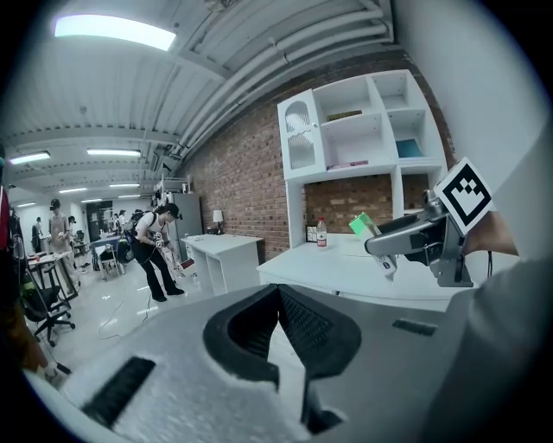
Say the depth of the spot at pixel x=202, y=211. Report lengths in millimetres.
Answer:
2474 mm.
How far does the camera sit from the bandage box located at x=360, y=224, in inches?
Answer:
7.0 in.
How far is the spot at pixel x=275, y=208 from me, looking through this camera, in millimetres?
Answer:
1392 mm.
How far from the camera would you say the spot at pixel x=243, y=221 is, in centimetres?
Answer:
171.8 cm.
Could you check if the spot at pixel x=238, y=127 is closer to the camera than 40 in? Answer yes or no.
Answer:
No.
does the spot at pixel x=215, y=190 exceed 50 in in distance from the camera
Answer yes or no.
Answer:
Yes.
